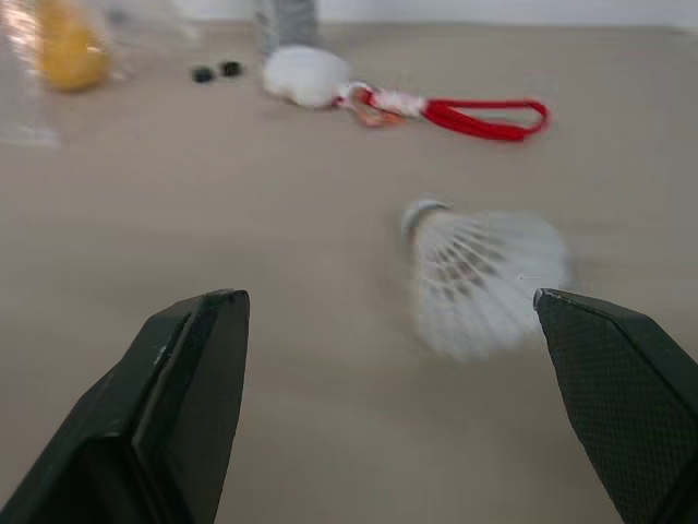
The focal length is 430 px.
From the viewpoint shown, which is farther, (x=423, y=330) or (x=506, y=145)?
(x=506, y=145)

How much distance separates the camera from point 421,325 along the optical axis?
0.17m

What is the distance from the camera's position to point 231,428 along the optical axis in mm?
81

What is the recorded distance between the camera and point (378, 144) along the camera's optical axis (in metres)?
0.29

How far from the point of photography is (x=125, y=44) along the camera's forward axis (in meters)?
0.41

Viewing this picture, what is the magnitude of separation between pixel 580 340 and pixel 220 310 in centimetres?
7.0

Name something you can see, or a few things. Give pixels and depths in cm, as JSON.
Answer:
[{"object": "white feather shuttlecock", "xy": [485, 278], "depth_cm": 18.4}]

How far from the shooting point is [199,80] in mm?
410

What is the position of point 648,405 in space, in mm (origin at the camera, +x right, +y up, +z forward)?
(46, -22, 65)

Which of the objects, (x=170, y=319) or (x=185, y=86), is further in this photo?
(x=185, y=86)

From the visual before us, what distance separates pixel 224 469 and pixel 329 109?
304 millimetres

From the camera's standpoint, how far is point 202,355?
6.8 centimetres

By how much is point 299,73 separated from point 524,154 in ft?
0.65

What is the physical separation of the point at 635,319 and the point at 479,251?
0.12m

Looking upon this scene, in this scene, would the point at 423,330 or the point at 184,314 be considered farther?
the point at 423,330

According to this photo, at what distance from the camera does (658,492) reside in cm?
6.3

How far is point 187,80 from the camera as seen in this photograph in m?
0.41

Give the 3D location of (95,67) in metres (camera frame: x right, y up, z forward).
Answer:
(-0.224, 0.172, 0.372)
